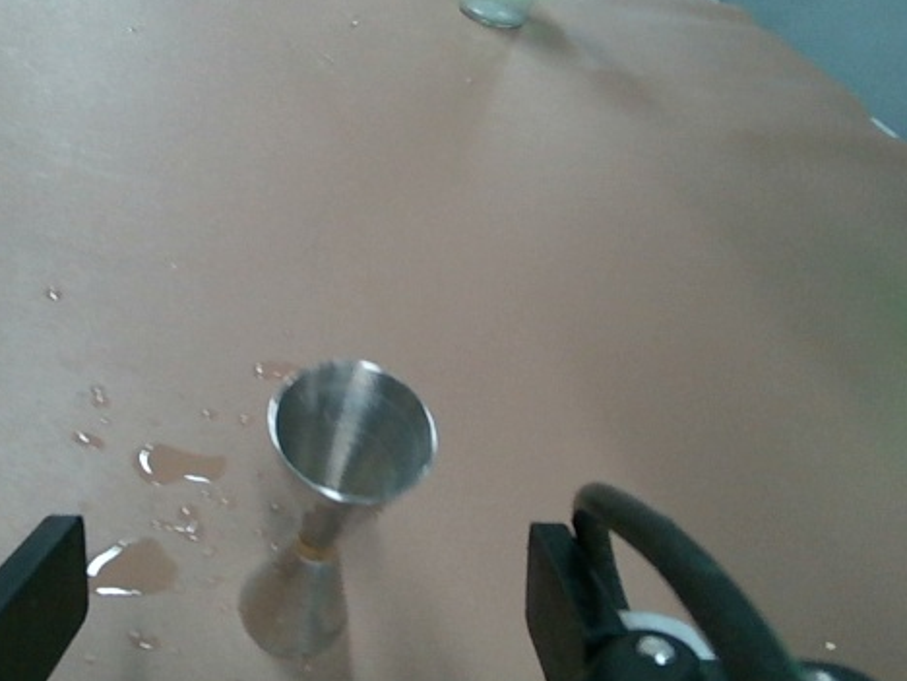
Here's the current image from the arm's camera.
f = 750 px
Input: Relative to the gripper, how far over to the left or right is the metal jigger at (351, 431) (cm)?
Output: right 0.9 centimeters
Input: Along the hand's up/down axis, how far is the metal jigger at (351, 431) from the gripper's pointing line (cm)?
Output: up 0.7 centimeters
Input: camera to the metal jigger at (351, 431) distance pls
Options: 11.0 centimeters | 23.5 centimeters | 16.0 centimeters | 7.5 centimeters
Output: 23.5 centimeters
